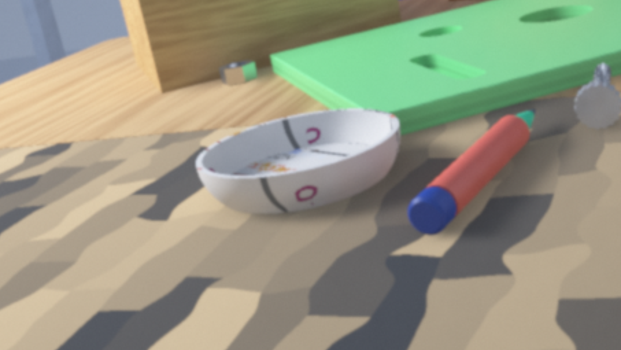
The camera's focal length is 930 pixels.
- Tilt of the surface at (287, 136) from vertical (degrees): 18
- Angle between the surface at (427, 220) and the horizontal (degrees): 90
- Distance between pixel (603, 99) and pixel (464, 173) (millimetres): 66
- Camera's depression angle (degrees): 18
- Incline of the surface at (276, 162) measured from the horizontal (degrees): 1
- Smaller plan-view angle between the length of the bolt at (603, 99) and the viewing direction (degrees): 23
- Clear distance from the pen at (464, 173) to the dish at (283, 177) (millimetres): 24
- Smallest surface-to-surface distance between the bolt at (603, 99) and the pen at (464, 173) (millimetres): 13
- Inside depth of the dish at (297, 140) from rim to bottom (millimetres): 11
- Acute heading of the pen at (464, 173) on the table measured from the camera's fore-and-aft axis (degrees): 35
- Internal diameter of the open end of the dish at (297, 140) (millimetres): 62
